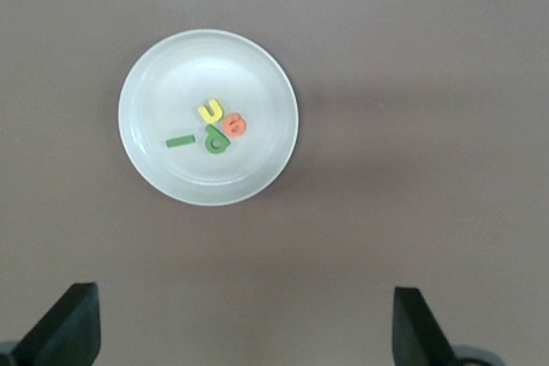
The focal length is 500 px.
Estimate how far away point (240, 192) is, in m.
0.574
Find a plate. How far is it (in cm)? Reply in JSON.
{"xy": [207, 98], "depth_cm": 56.8}
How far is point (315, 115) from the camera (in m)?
0.575
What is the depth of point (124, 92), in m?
0.545
